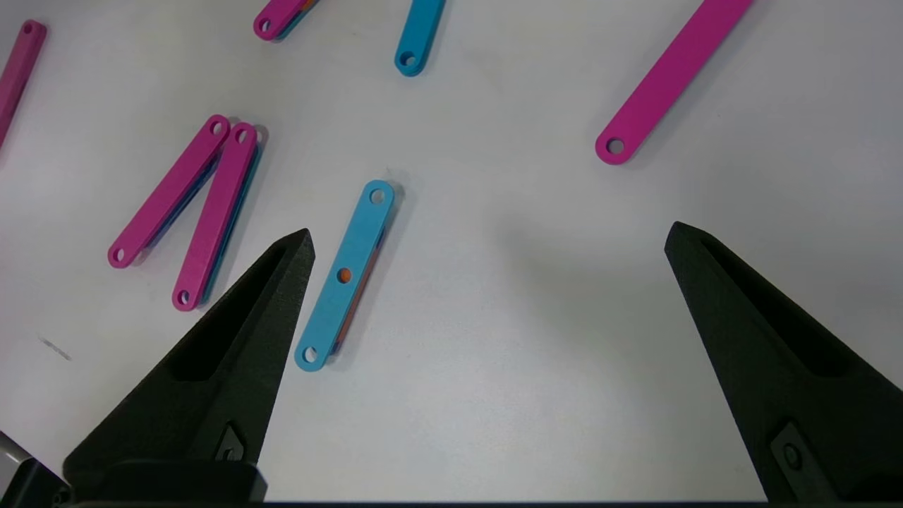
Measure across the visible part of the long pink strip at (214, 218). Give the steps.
True size: about 12.9 cm
Edge pixels: (182, 310), (248, 124)
Size in the image = sqrt((248 - 182)^2 + (310 - 124)^2) = 197 px
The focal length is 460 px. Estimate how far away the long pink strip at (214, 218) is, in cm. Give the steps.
Depth = focal length * true size / size in the image = 460 * 12.9 / 197 = 30.1 cm
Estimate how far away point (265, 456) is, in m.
0.28
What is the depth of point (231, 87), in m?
0.32
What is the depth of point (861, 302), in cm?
21.2
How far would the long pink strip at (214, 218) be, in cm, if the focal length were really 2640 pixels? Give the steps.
Depth = focal length * true size / size in the image = 2640 * 12.9 / 197 = 172.9 cm
